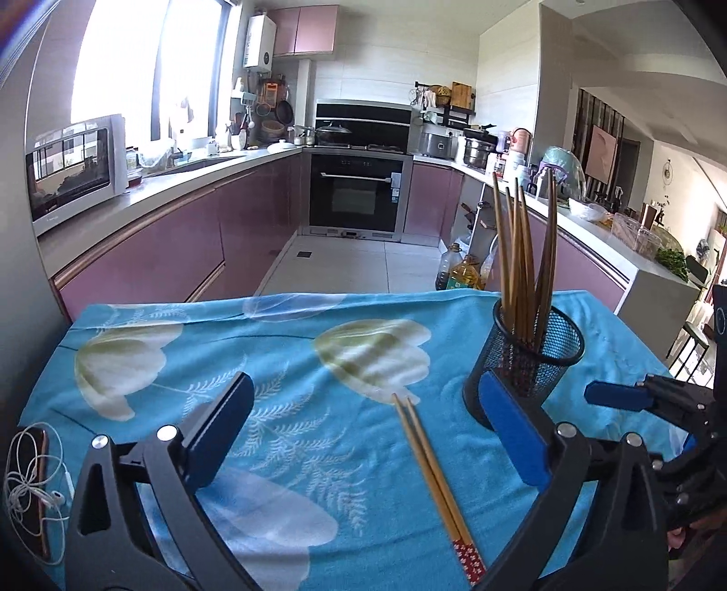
> Is there a turquoise cloth in this image? Format: JSON
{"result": true}
